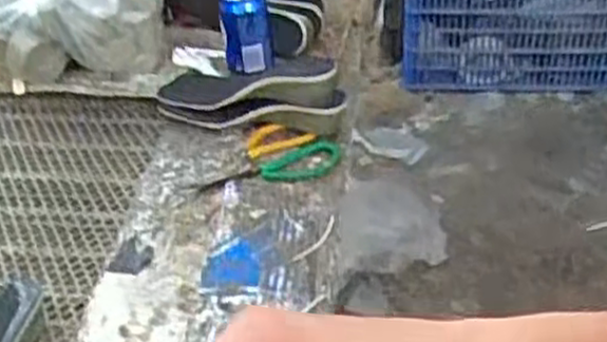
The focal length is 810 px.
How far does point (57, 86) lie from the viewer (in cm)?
110.0

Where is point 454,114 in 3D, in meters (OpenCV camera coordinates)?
(0.441, -0.166, 2.395)

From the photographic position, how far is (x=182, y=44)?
1164mm

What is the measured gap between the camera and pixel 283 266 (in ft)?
2.747

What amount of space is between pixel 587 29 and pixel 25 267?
5.709 ft

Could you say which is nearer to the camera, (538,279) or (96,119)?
(96,119)

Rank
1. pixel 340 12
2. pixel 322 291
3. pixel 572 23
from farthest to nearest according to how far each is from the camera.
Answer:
pixel 572 23, pixel 340 12, pixel 322 291

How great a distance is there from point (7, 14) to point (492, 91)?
164.4cm

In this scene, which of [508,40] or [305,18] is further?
[508,40]

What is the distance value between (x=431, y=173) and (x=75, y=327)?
1.364 m

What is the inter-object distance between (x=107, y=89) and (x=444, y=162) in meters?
1.136

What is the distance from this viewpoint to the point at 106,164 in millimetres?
1014

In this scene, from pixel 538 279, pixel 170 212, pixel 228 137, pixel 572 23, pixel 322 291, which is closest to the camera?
pixel 322 291

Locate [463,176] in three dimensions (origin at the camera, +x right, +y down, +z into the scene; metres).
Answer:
(0.397, 0.014, 2.030)

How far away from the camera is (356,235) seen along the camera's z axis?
67.46 inches

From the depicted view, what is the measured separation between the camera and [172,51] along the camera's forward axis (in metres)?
1.137

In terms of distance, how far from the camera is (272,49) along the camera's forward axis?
3.589 feet

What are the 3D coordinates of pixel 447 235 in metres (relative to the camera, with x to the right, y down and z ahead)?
(0.328, 0.148, 1.878)

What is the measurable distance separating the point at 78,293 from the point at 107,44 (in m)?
0.368

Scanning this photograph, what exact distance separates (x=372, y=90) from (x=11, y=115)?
1508 mm

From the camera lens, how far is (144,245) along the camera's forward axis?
34.27 inches

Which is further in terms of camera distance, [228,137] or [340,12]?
[340,12]

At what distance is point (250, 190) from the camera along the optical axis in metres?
0.939
